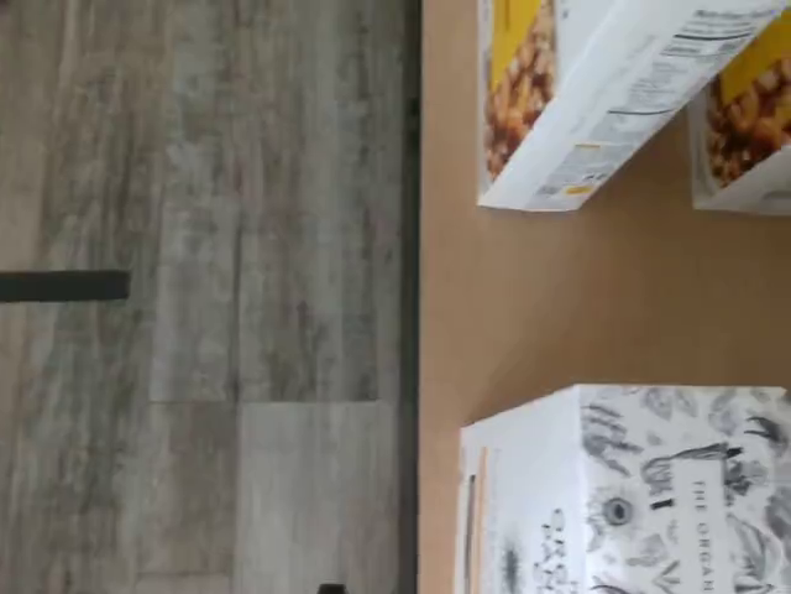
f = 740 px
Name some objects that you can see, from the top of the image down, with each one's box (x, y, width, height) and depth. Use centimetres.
white yellow food box: [477, 0, 309, 210], 29.3 cm
white yellow food box: [688, 10, 103, 205], 38.9 cm
white floral box: [455, 385, 336, 209], 20.9 cm

